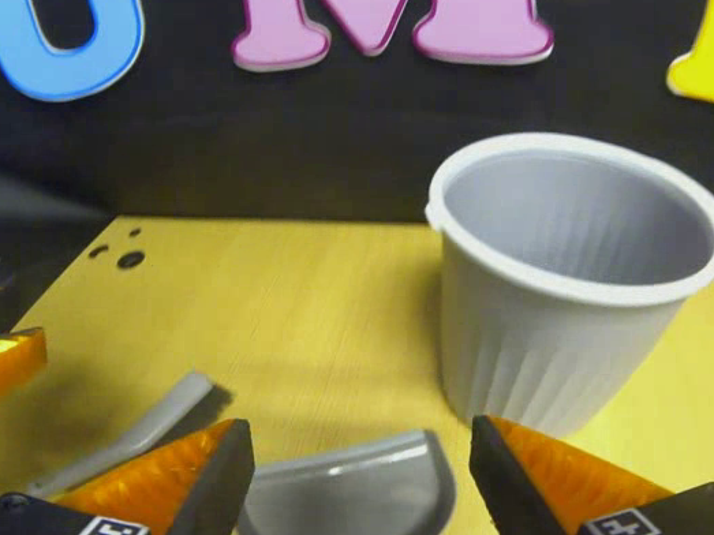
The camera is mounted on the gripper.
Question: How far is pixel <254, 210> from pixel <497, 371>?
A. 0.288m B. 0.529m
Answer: B.

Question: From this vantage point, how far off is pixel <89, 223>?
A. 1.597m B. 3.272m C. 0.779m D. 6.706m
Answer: C.

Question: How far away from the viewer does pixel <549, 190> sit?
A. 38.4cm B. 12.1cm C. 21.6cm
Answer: A.

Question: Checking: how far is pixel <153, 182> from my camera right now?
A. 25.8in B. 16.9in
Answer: A.

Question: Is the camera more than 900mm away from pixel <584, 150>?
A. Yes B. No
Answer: B.

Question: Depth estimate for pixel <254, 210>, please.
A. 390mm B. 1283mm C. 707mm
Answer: C.

